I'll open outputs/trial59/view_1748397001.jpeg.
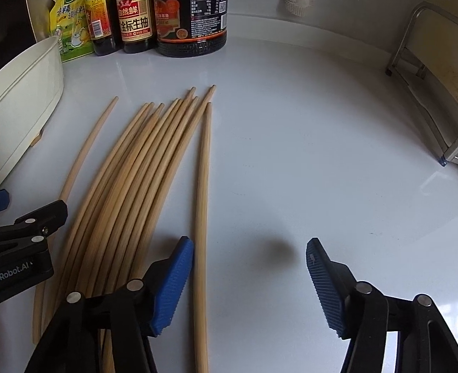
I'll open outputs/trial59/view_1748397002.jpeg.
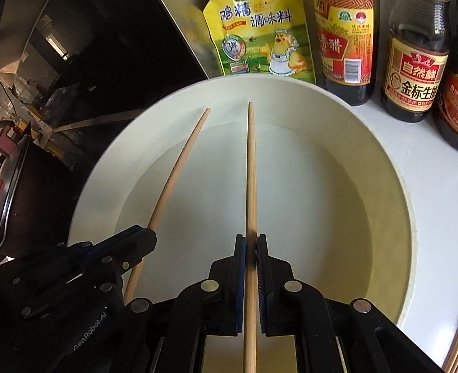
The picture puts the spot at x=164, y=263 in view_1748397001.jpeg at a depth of 9.2 cm.
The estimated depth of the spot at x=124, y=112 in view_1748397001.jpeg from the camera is 19.4 cm.
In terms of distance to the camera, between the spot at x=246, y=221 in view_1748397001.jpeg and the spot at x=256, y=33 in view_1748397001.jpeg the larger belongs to the spot at x=256, y=33 in view_1748397001.jpeg.
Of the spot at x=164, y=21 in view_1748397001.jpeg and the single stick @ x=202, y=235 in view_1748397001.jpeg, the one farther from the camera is the spot at x=164, y=21 in view_1748397001.jpeg.
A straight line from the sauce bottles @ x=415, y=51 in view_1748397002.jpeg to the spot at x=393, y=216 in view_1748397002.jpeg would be 14.8 cm long.
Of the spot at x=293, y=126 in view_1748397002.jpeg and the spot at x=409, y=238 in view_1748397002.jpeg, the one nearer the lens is the spot at x=409, y=238 in view_1748397002.jpeg.
